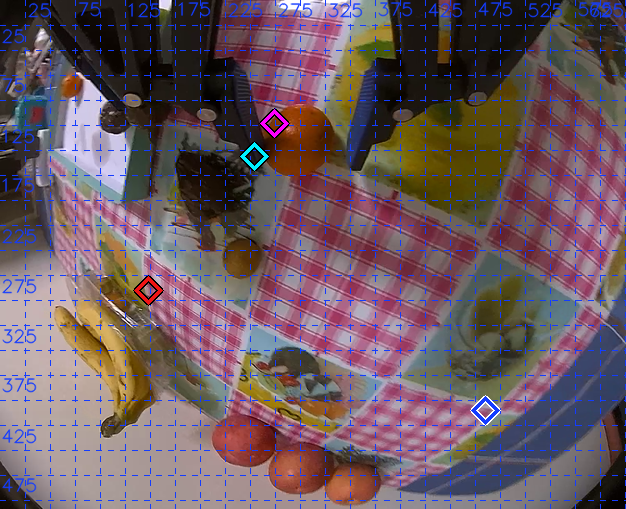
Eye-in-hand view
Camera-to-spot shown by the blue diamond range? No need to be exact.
about 6 inches

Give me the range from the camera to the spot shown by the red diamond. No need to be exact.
about 9 inches

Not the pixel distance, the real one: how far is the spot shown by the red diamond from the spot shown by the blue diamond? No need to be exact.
about 14 inches

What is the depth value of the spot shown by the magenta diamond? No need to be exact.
about 4 inches

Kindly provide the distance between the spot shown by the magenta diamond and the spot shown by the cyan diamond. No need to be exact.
about 1 inch

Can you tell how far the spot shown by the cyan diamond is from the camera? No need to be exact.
about 4 inches

